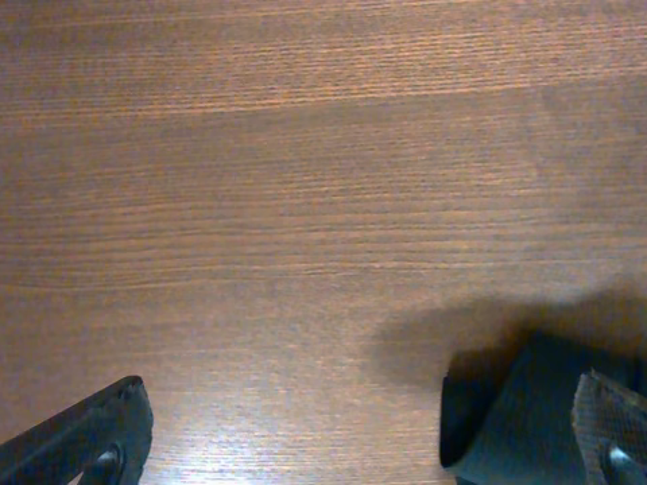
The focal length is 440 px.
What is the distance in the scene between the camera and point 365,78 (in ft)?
0.850

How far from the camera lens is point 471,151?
253 millimetres

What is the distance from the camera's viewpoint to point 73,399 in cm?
31.2

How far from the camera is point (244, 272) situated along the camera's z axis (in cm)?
28.3

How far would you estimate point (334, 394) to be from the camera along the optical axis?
0.923 feet

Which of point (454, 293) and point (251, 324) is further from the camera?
point (251, 324)

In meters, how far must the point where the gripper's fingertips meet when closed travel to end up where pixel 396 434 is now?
0.207

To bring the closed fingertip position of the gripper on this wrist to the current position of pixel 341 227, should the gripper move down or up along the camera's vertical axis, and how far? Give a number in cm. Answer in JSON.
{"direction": "up", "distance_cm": 4.3}

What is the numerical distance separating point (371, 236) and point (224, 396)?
144 millimetres

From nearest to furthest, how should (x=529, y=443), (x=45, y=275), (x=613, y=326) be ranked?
(x=529, y=443)
(x=613, y=326)
(x=45, y=275)

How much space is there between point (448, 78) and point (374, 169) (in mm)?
68

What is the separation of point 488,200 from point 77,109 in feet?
0.863

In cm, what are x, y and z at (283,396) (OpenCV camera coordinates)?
(-2.5, 10.0, 28.7)

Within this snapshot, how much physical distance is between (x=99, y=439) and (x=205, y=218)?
0.211 metres

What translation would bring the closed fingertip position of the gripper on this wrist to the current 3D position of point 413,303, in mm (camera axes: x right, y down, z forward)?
(48, 4, 173)

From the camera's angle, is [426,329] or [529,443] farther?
[426,329]

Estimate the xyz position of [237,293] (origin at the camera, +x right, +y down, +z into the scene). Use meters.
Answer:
(-0.054, 0.032, 0.285)

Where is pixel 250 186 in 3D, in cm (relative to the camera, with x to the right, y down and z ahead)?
(-4.5, -3.5, 27.7)

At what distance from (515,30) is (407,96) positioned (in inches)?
2.83

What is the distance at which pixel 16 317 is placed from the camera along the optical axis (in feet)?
1.026

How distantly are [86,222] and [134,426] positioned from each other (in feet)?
0.786

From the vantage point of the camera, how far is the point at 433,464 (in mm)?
275

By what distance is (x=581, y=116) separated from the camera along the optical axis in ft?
0.788

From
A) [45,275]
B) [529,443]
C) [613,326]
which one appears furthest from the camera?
[45,275]

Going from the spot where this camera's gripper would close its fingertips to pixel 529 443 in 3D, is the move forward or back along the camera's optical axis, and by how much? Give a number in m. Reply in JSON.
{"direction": "forward", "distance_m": 0.118}

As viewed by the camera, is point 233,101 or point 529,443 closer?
point 529,443

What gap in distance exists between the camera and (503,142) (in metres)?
0.249
